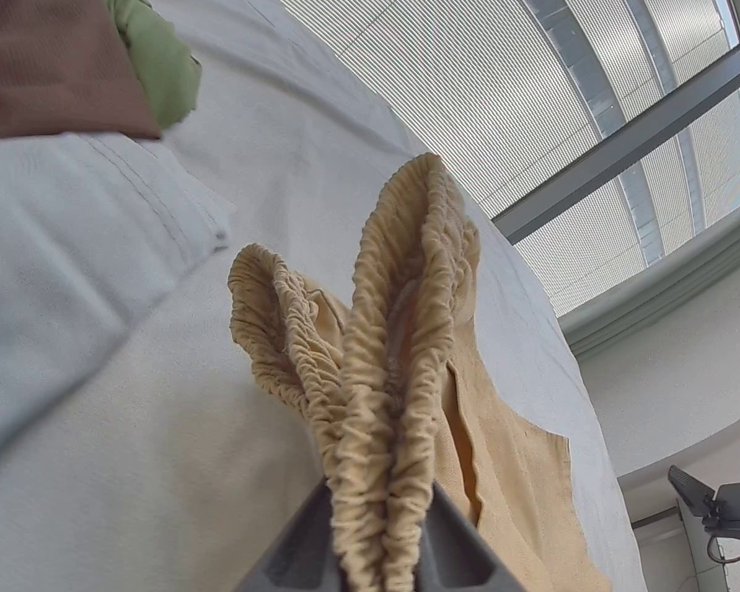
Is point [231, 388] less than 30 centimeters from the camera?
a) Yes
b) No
a
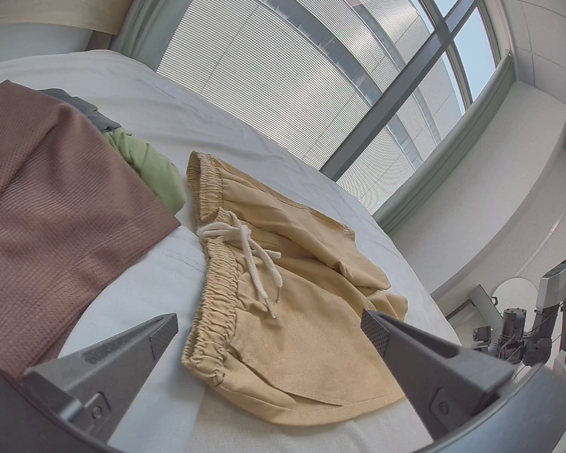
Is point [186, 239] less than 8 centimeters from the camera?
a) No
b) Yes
a
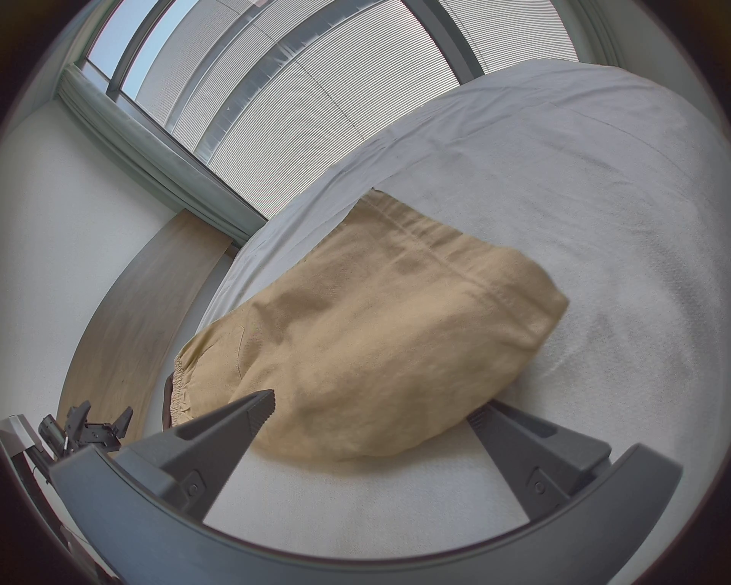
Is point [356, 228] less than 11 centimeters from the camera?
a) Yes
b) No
b
